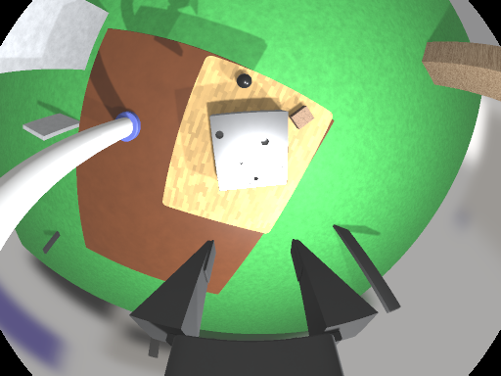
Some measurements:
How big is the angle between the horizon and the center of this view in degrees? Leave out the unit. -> 61
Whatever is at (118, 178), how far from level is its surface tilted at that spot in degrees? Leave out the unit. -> 0
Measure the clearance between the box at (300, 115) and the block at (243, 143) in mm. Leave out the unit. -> 20
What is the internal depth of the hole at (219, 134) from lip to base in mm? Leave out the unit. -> 34
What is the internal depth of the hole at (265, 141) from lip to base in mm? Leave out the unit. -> 15
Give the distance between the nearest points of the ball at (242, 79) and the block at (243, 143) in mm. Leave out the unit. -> 63
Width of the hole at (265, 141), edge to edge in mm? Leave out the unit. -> 20
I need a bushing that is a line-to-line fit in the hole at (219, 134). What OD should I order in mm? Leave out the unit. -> 21
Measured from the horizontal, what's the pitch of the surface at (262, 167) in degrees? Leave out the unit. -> 0
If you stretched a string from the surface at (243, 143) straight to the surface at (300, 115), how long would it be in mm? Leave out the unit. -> 181
